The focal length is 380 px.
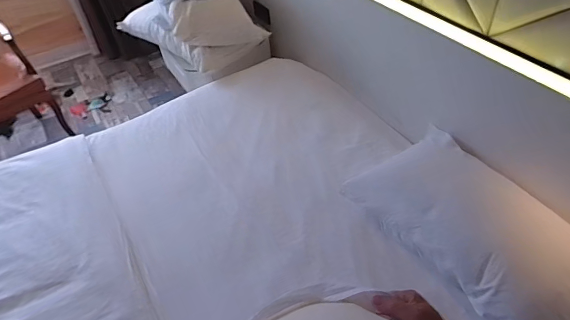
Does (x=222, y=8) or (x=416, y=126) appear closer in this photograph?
(x=416, y=126)

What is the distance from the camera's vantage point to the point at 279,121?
1747mm

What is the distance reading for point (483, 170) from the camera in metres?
1.20

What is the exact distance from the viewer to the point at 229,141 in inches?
66.46

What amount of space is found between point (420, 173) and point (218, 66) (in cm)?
134.7

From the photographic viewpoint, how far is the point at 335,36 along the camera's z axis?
1808 mm

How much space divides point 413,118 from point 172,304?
1152mm

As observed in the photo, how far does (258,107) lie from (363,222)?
2.650 feet

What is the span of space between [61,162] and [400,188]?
1.39 meters

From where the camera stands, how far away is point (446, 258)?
110.3cm

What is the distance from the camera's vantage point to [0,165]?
1.68m

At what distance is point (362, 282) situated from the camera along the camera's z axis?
1.12 meters

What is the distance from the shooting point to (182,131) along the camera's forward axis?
1772mm

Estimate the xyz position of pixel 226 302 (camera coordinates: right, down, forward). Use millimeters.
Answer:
(-182, 447, 1191)

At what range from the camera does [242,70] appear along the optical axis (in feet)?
7.26

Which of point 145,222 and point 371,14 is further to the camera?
point 371,14

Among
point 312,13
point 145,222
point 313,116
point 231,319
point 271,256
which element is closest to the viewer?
point 231,319

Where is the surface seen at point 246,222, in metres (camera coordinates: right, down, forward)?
(-0.137, 0.225, 1.371)

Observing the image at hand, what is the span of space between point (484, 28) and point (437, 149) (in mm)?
426

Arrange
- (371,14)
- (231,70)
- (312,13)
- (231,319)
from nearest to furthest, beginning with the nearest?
(231,319)
(371,14)
(312,13)
(231,70)

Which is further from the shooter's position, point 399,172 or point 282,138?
point 282,138

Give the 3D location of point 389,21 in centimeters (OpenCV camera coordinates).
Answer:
(40.6, -53.3, 149.7)

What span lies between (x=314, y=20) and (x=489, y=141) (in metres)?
1.06
